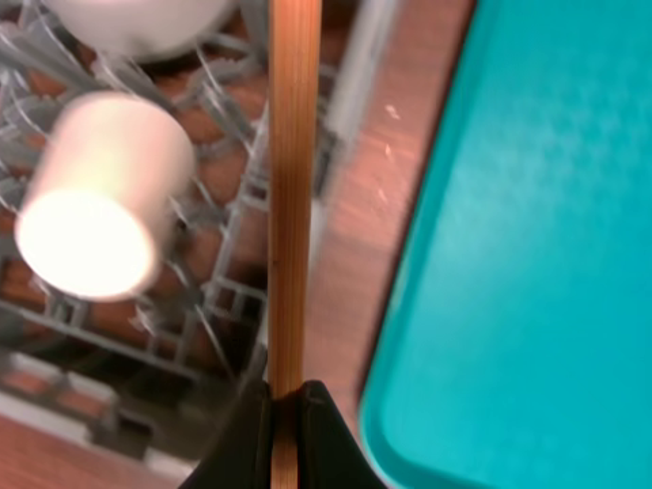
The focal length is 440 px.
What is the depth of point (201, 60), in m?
0.279
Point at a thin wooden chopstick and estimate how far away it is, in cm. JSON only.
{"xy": [291, 29], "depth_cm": 6.5}
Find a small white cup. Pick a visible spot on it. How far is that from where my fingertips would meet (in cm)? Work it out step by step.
Where the fingertips would meet: at (280, 402), depth ≈ 9.5 cm
Small white cup: at (95, 228), depth ≈ 17.7 cm
Forward = object depth − fingertip depth = 17.7 − 9.5 = 8.2 cm
Right of the fingertips ≈ -7.5 cm
Down from the fingertips ≈ -4.0 cm
Total distance = √(forward² + right² + down²) = √(8.2² + (-7.5)² + (-4.0)²) = 11.8 cm
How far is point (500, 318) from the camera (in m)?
0.281
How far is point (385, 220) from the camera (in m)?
0.286
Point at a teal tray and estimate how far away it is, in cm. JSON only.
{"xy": [545, 374], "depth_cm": 28.0}
